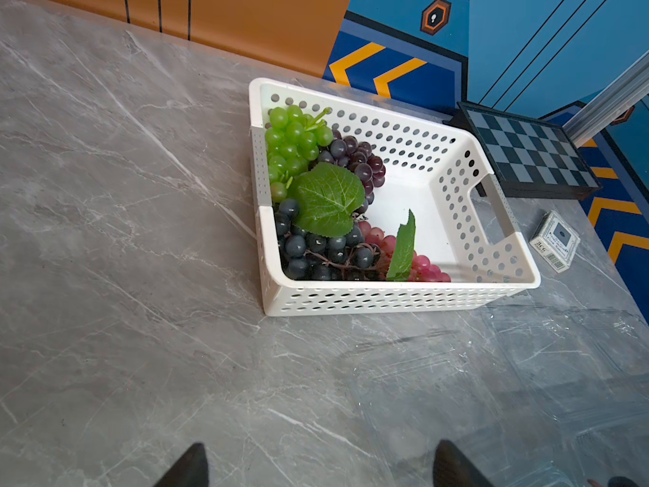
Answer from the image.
The green leaf at pixel (329, 194) lies at roughly two hundred ninety-six millimetres from the camera.
Relative to the jaws, the side-to-side position of the green leaf at pixel (329, 194) is five millimetres right.
Centering the claw on the white basket at pixel (433, 156) means moving it one hundred fifty millimetres right and thirty-two millimetres up.
For the fingertips to be even with the white basket at pixel (433, 156), the arm must advance three hundred ninety-six millimetres.
